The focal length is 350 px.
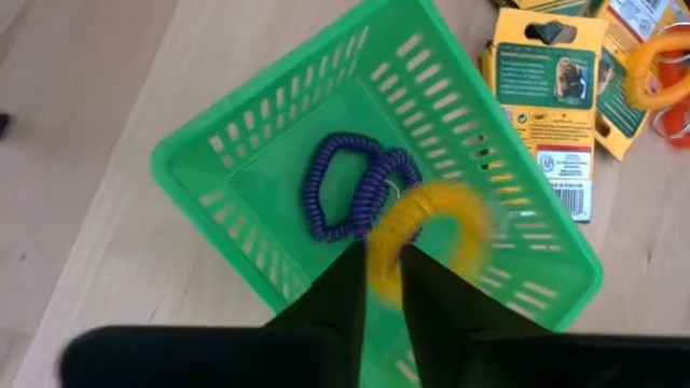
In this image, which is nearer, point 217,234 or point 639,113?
point 217,234

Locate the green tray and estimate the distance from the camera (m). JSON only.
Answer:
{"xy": [247, 156], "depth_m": 0.170}

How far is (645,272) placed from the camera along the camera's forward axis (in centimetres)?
26.2

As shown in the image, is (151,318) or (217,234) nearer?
(217,234)

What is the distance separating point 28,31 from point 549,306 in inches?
10.61

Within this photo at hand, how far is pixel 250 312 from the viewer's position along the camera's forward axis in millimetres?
179

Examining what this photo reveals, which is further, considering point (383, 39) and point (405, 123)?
point (405, 123)

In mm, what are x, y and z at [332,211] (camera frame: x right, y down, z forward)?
(-8, 7, 186)

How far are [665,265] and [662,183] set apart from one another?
0.064 meters

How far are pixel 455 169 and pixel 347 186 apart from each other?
5.8 centimetres

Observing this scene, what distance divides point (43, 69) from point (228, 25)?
85 mm

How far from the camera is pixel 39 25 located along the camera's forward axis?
0.511 ft

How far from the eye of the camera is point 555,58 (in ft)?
0.687

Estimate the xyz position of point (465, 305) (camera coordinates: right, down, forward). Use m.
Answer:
(0.023, 0.021, 0.068)

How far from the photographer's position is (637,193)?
261 millimetres

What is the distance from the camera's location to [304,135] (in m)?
0.183

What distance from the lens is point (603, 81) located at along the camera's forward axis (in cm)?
23.0

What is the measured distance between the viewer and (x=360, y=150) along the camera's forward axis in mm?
188
